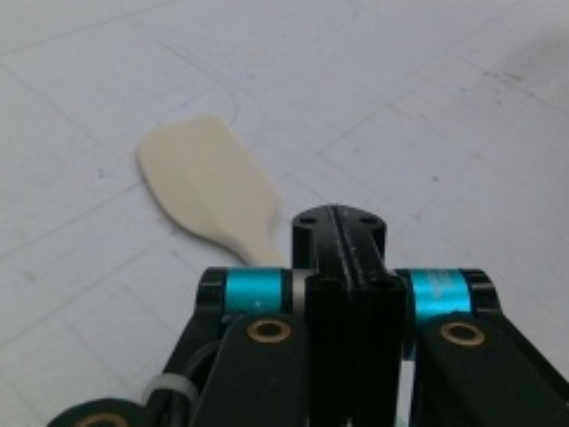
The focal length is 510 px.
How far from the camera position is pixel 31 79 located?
0.716 feet

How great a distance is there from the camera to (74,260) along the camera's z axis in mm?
159

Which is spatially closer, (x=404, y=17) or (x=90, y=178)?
(x=90, y=178)

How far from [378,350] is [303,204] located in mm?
123

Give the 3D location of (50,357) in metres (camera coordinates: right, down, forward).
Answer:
(-0.063, 0.039, 0.136)

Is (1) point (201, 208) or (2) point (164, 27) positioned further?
(2) point (164, 27)

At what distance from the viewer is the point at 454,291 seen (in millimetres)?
76

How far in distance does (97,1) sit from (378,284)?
262mm

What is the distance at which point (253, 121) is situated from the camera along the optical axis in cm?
22.5

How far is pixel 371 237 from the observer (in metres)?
0.088

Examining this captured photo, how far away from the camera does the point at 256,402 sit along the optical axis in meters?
0.055

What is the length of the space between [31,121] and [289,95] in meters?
0.112

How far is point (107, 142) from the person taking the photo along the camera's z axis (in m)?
0.199

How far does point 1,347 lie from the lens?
13.5 centimetres

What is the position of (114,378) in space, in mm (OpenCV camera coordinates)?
(-45, 44, 135)

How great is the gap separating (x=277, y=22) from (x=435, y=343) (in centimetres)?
26.4

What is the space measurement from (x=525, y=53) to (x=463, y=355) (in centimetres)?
31.9

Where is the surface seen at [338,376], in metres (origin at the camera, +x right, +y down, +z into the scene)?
(0.008, 0.024, 0.076)

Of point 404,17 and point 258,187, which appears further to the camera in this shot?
point 404,17

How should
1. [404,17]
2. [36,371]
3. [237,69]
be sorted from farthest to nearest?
[404,17]
[237,69]
[36,371]

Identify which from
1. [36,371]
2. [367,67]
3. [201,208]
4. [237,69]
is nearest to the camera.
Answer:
[36,371]

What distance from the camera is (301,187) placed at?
0.201 meters

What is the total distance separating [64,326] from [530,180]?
19.9cm
